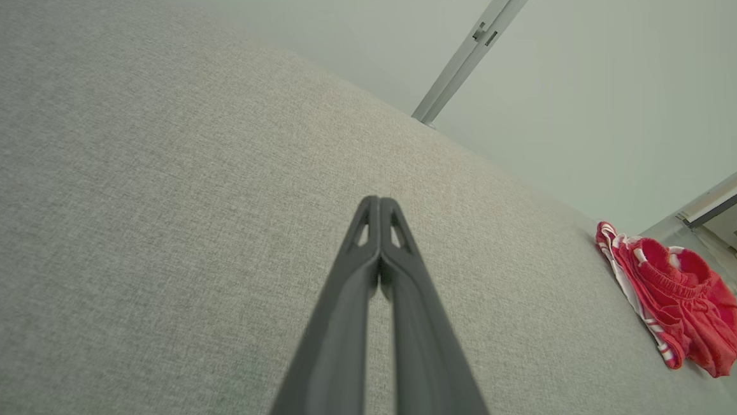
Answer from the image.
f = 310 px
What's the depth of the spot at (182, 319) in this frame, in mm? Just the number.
149
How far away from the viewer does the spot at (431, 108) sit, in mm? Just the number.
760
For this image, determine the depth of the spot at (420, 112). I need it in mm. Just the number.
765
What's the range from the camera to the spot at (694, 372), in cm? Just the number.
38.0
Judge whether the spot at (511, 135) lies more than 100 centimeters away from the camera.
no
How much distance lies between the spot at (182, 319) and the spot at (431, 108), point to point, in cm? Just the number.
72.3
